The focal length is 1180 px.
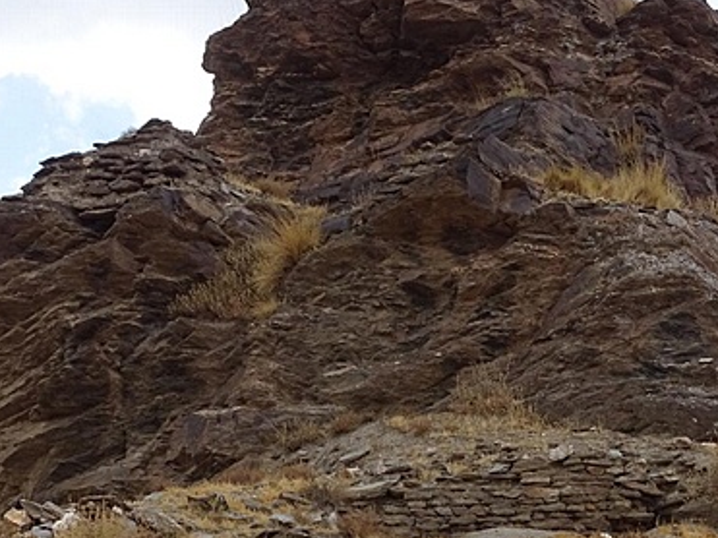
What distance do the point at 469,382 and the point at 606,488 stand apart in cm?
319

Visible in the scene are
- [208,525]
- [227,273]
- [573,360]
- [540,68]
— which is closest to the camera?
[208,525]

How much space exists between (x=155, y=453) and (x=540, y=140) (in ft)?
28.3

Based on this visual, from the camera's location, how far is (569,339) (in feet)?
52.0

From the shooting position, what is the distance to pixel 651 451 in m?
14.0

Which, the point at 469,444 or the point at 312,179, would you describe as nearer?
the point at 469,444

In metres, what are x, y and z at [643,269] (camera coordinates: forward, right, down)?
(16.09, 3.92, 0.01)

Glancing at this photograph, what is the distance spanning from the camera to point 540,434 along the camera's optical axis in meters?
14.6

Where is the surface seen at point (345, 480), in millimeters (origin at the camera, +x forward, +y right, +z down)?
(14166, -164, 2572)

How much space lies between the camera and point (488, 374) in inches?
638

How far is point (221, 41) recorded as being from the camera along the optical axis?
90.3ft

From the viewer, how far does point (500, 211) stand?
17.8 meters

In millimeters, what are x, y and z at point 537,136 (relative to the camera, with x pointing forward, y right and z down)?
(20517, 3093, -2290)

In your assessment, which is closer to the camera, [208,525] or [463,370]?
[208,525]

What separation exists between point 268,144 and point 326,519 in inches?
532

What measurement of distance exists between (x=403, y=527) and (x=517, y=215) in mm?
6060

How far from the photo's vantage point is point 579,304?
16.1m

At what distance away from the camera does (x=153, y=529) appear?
12.3 meters

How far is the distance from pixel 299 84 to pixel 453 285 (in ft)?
32.5

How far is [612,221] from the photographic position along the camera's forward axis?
1719 cm

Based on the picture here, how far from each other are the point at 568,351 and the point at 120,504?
6167 mm

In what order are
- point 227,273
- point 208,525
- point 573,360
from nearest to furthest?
1. point 208,525
2. point 573,360
3. point 227,273

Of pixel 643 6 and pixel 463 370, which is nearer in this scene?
pixel 463 370
